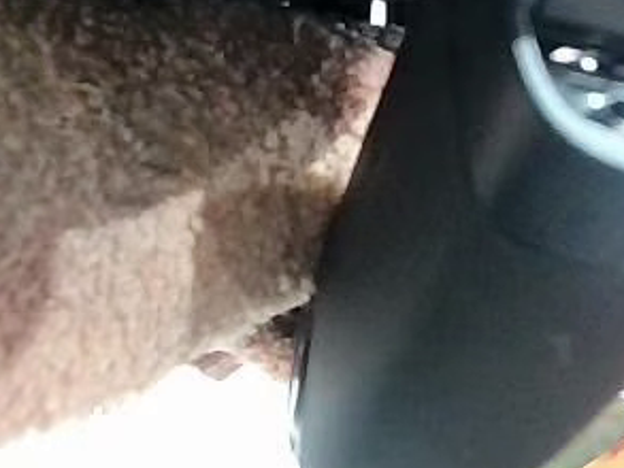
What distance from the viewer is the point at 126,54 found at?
68 mm

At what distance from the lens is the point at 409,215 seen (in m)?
0.062

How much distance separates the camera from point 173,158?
0.071 meters

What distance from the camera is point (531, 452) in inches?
2.99

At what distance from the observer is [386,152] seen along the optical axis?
0.214 ft

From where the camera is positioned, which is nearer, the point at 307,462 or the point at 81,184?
the point at 81,184

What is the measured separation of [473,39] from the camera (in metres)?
0.053

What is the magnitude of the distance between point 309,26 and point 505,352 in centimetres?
4.4

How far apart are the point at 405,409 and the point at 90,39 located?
53 mm

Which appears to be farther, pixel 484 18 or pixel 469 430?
pixel 469 430

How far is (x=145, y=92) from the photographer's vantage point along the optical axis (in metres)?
0.069

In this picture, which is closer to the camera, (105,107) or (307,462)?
(105,107)

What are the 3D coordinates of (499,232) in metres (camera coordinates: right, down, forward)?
(0.015, 0.000, 0.055)

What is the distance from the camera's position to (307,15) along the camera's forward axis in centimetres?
7.9

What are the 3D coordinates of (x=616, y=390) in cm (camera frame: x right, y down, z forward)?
(3.0, 1.5, 6.8)

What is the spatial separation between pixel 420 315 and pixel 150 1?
4.4 centimetres

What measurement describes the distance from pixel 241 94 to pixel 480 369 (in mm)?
39

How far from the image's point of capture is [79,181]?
6.8 cm

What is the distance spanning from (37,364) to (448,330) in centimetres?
4.3

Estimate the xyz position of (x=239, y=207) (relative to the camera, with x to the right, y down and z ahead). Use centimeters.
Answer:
(-0.8, -0.3, 7.5)

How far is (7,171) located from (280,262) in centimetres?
3.2
